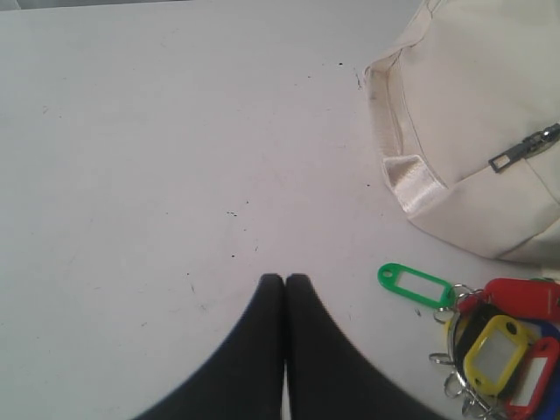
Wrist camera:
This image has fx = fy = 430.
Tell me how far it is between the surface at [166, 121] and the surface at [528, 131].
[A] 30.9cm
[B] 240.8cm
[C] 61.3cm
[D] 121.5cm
[A] 30.9cm
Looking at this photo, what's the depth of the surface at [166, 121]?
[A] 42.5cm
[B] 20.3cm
[A] 42.5cm
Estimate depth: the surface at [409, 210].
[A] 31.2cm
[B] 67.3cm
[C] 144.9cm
[A] 31.2cm
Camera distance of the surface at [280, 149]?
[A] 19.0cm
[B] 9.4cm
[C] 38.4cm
[C] 38.4cm
